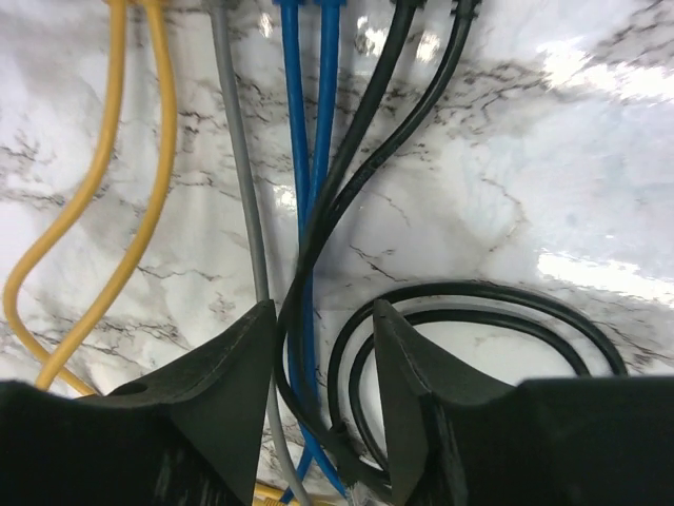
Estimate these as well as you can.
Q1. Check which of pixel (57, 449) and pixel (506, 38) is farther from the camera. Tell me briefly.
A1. Given pixel (57, 449) and pixel (506, 38), the farther one from the lens is pixel (506, 38).

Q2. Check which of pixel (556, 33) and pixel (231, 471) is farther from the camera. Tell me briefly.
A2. Given pixel (556, 33) and pixel (231, 471), the farther one from the lens is pixel (556, 33).

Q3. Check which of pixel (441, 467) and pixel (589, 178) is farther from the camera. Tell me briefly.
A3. Given pixel (441, 467) and pixel (589, 178), the farther one from the lens is pixel (589, 178).

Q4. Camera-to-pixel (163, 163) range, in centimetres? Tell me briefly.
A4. From the lens, pixel (163, 163) is about 18.9 centimeters away.

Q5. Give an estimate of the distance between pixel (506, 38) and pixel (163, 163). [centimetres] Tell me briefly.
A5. From pixel (506, 38) to pixel (163, 163) it is 14.9 centimeters.

